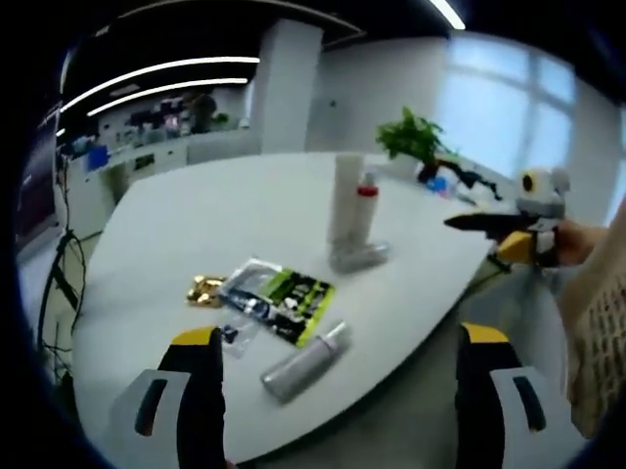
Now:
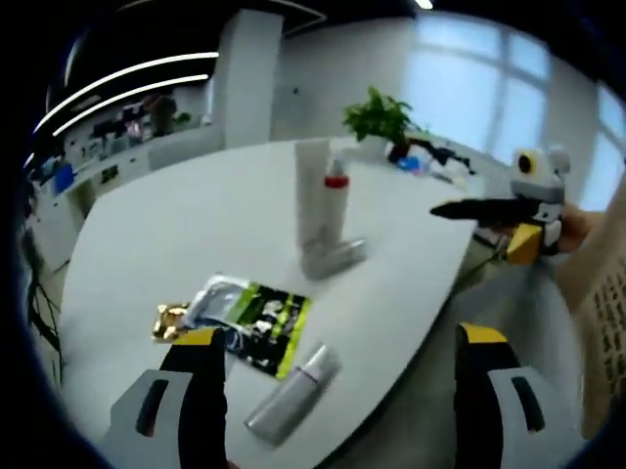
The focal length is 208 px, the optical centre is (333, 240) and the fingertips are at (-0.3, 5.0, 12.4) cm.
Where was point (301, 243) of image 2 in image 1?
[331, 240]
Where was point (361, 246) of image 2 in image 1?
[384, 250]
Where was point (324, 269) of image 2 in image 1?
[350, 264]
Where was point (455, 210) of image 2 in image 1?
[465, 222]
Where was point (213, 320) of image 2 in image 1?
[247, 293]
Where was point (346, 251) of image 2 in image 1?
[371, 252]
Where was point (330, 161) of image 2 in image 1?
[362, 175]
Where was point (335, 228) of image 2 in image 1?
[363, 231]
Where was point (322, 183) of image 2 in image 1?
[355, 191]
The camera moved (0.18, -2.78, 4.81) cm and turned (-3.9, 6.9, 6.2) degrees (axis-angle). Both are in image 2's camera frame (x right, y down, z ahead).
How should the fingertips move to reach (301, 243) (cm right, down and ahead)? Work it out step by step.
Match in image 1: (331, 240)
Lens distortion: small
Without the rotation = (331, 240) rotated by (3.9, -6.9, -6.2) degrees = (305, 227)
Shift in y = 227 - 243 = -16 px
Pixels from centre = 227 - 240 = -13 px
Depth = (focal length * move down - pixels from centre * move ahead) / shift = (208 * (-2.78) - (-13) * 4.81) / (-16) = (-578.24 - (-62.53)) / (-16) = -515.71 / (-16) = 32.2 cm
Right of the camera = (x - centre x) * depth / focal length = (301 - 333) * 32.2 / 208 = -5.0 cm
Down from the camera = (y - centre y) * depth / focal length = (243 - 240) * 32.2 / 208 = 0.5 cm
Offset = (right, down, depth) - fingertips = (-5.0, 0.5, 32.2) - (-0.3, 5.0, 12.4) = (-4.7, -4.5, 19.8) cm
Would the fingertips close on that exact spot? no
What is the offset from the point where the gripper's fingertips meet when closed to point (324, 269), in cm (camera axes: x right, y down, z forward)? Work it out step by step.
Match in image 1: (350, 264)
Lens distortion: small
Without the rotation = (350, 264) rotated by (3.9, -6.9, -6.2) degrees = (327, 249)
Shift in y = 249 - 269 = -20 px
Pixels from centre = 249 - 240 = 9 px
Depth = (focal length * move down - pixels from centre * move ahead) / shift = (208 * (-2.78) - 9 * 4.81) / (-20) = (-578.24 - 43.29) / (-20) = -621.53 / (-20) = 31.1 cm
Right of the camera ≈ -1.2 cm
Down from the camera ≈ 4.3 cm
Offset = (right, down, depth) - fingertips = (-1.2, 4.3, 31.1) - (-0.3, 5.0, 12.4) = (-0.9, -0.7, 18.7) cm
Would the fingertips close on that exact spot? no
